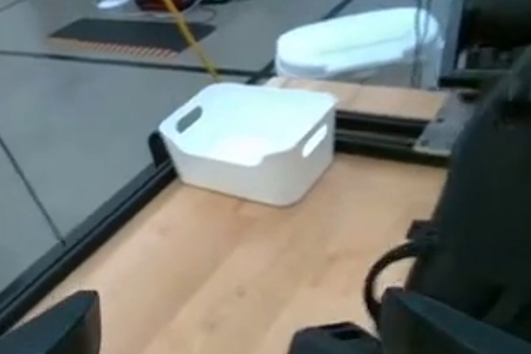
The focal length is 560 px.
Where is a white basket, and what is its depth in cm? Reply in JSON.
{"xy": [248, 134], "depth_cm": 76.4}
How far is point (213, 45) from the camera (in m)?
3.41
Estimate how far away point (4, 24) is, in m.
4.85
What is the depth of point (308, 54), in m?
1.49
